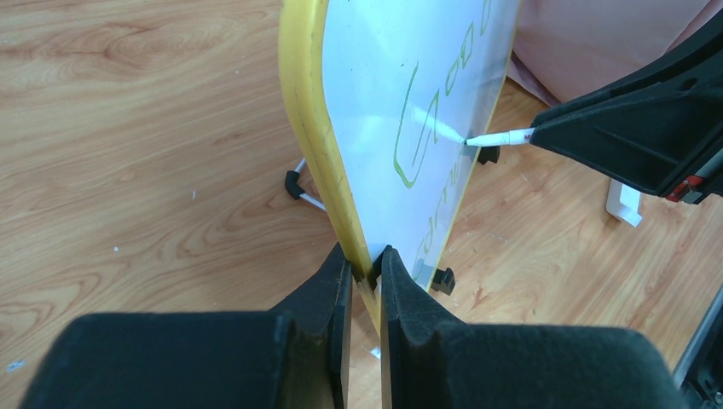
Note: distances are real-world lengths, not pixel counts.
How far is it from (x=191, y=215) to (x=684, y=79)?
1.057 ft

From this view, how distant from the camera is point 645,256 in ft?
1.487

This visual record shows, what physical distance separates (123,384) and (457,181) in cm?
27.2

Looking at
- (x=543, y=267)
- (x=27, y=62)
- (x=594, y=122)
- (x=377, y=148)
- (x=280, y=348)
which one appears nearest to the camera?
(x=280, y=348)

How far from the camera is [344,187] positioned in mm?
92

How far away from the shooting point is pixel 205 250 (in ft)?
0.901

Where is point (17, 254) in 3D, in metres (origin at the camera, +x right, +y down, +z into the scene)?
(-0.225, 0.030, 0.233)

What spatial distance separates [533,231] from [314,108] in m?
0.383

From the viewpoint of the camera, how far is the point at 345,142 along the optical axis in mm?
86

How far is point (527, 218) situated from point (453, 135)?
0.775ft

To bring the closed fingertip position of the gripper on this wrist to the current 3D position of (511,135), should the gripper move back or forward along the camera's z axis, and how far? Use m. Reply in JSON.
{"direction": "forward", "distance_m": 0.102}

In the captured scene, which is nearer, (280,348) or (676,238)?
(280,348)

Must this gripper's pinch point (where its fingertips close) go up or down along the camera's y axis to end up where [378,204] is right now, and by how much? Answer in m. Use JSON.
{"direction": "up", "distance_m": 0.020}

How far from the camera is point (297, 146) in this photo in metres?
0.330

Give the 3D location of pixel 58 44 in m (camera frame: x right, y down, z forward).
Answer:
(-0.242, -0.128, 0.284)

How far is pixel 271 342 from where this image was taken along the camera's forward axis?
0.119 ft

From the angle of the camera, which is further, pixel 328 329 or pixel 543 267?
pixel 543 267

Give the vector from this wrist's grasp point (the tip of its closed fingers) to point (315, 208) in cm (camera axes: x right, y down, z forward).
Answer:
(-4.4, -1.8, 16.7)

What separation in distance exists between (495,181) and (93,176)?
1.203ft

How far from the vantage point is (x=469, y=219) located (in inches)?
14.72

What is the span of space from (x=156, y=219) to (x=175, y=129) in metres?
0.076

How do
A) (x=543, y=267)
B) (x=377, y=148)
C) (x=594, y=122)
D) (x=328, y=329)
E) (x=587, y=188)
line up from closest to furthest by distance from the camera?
(x=328, y=329) → (x=377, y=148) → (x=594, y=122) → (x=543, y=267) → (x=587, y=188)

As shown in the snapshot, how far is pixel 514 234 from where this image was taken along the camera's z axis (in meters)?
0.389

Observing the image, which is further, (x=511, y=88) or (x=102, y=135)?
(x=511, y=88)

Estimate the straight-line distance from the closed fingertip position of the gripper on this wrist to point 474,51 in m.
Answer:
0.128

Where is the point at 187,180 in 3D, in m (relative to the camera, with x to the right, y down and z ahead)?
(-0.141, -0.022, 0.286)

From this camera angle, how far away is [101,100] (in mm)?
282
